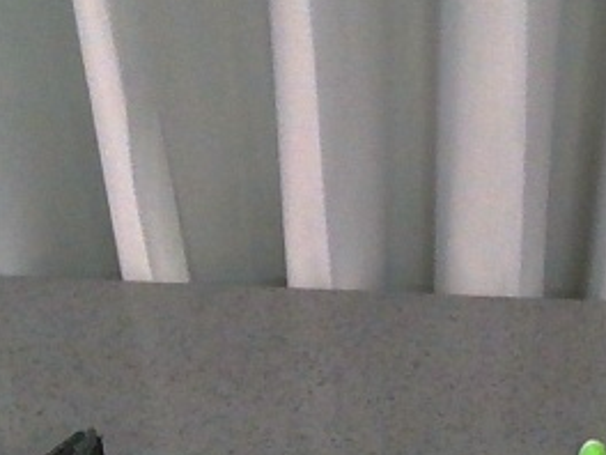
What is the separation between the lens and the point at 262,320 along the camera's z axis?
0.628 metres

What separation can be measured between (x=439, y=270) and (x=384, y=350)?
3.85 inches

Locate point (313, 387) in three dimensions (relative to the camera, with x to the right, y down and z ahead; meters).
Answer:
(0.007, 0.097, 0.555)

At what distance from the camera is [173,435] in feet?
1.710

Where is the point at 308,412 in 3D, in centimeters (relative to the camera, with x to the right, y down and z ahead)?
(0.4, 10.8, 53.1)

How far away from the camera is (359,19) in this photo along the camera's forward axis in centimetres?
57.5

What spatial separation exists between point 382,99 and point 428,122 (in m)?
0.036

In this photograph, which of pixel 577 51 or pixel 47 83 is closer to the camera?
pixel 577 51

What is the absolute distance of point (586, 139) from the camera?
24.00 inches

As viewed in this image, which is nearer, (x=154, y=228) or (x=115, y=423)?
(x=115, y=423)

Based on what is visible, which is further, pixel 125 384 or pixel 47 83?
pixel 47 83

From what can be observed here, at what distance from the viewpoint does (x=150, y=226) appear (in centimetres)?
66.1

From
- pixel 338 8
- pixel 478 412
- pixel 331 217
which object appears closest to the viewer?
pixel 478 412

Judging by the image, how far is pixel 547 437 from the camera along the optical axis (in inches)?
19.56

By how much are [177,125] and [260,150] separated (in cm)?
5.9

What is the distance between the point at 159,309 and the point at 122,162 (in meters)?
0.104

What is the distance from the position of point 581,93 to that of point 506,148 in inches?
2.66

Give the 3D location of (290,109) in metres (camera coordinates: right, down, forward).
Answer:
(-0.007, -0.075, 0.592)

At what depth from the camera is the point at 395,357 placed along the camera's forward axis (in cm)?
57.9

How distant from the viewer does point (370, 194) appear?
0.637m

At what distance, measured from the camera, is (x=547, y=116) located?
0.577m

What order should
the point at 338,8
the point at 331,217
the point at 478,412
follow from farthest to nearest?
the point at 331,217
the point at 338,8
the point at 478,412

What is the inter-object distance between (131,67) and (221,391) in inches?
8.43
